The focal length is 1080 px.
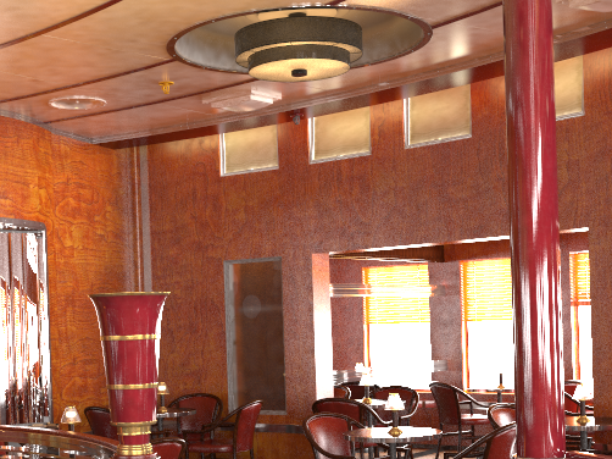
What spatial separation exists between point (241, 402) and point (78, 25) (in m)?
4.73

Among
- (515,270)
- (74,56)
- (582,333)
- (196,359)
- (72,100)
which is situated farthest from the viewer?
(582,333)

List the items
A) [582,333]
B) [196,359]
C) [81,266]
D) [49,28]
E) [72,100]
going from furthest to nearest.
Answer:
[582,333]
[196,359]
[81,266]
[72,100]
[49,28]

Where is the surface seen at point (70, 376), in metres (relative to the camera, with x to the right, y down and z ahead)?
(-2.07, 1.28, 9.30)

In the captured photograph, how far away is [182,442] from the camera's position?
6.28m

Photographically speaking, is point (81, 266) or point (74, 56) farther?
point (81, 266)

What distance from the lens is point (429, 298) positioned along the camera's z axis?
11645 mm

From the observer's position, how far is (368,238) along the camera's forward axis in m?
9.27

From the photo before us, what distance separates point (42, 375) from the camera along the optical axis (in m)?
8.82

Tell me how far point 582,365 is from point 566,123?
3781 mm

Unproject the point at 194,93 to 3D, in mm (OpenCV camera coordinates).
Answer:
(-846, -1021, 8253)

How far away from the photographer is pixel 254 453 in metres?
9.87

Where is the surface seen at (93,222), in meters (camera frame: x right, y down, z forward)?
(-1.96, -0.07, 9.88)

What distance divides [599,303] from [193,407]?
3.96m

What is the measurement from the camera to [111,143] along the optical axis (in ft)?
32.8

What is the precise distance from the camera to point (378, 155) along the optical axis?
30.3 ft

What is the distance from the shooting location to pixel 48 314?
29.1ft

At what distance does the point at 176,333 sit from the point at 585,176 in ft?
14.1

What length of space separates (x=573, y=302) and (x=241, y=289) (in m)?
3.42

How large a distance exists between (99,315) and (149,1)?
1.87m

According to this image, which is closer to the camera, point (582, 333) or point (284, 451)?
point (284, 451)

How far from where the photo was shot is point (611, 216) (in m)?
7.70

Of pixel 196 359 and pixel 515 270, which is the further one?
pixel 196 359
